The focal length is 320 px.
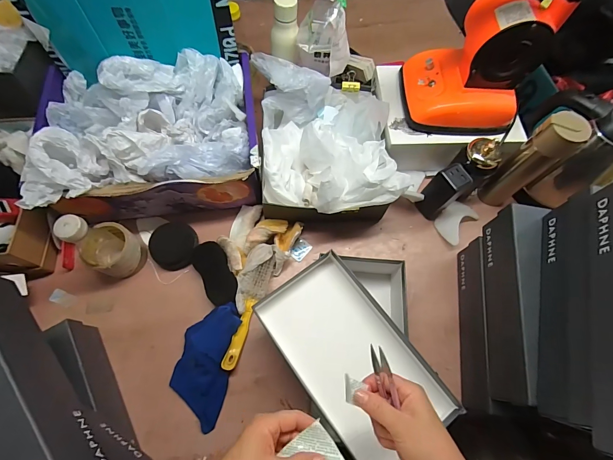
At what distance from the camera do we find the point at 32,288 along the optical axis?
610 millimetres

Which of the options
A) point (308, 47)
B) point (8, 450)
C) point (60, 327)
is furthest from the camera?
point (308, 47)

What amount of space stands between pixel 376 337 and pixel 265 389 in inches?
8.79

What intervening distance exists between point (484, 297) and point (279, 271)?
378mm

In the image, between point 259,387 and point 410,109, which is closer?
point 259,387

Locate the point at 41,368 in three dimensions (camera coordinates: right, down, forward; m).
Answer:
(-0.303, 0.158, 0.364)

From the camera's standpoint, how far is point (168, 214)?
2.244ft

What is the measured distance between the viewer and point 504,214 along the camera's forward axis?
533 millimetres

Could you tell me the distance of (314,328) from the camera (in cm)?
53.6

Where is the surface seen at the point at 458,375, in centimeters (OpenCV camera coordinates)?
(27.9, 26.7, 58.8)

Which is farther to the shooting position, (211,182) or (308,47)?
(308,47)

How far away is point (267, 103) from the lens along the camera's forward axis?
68.4 cm

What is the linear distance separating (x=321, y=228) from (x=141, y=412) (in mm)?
467

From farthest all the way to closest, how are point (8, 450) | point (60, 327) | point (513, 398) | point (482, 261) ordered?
point (482, 261) → point (60, 327) → point (513, 398) → point (8, 450)

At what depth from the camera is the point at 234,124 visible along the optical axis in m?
0.642

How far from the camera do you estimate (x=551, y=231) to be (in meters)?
0.481

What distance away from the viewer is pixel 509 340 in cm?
47.1

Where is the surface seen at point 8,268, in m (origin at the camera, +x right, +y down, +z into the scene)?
(-0.542, 0.071, 0.580)

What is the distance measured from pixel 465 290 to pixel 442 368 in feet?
0.499

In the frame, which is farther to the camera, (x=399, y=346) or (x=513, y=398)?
(x=399, y=346)

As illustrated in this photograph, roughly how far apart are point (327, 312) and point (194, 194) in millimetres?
338

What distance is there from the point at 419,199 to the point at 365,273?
0.193m

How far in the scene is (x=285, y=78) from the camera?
659 mm
